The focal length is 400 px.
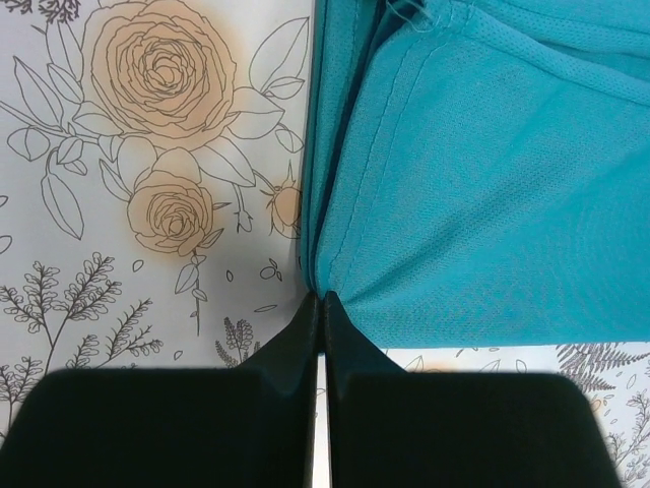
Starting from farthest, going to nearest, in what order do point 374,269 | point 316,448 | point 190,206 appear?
point 374,269, point 190,206, point 316,448

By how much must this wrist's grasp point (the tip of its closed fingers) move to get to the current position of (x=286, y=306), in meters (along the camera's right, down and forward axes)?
(-0.013, 0.003, 0.002)

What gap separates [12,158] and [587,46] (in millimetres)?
187

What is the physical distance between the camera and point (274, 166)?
5.14 inches

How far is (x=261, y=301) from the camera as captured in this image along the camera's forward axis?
14.7cm

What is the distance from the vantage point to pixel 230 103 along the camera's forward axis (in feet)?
0.394

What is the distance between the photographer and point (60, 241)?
4.74 inches

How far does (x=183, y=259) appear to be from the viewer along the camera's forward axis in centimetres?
13.3

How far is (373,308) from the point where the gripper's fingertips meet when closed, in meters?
0.021

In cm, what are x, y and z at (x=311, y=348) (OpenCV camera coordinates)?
(-0.3, 2.3, 9.4)

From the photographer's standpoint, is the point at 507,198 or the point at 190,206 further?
the point at 507,198

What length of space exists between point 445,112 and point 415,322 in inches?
3.23

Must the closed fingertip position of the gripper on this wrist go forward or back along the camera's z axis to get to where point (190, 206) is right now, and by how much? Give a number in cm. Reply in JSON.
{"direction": "back", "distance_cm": 2.2}

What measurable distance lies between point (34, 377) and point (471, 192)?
0.550 feet

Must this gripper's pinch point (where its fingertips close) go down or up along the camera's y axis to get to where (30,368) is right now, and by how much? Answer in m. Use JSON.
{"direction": "down", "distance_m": 0.021}

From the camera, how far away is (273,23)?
0.116 meters

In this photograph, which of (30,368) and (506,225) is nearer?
(30,368)

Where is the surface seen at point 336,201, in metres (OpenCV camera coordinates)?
(0.004, -0.016, 0.136)

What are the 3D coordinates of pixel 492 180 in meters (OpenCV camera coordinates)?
(0.063, -0.026, 0.151)

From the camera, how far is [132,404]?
32mm

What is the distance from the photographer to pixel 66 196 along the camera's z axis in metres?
0.116

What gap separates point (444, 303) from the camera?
6.48 inches

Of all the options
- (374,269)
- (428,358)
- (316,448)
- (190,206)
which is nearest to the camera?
(316,448)

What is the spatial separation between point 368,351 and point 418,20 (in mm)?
100

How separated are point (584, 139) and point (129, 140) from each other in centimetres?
16.4

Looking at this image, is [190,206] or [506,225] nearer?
[190,206]

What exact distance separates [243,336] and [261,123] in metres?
0.077
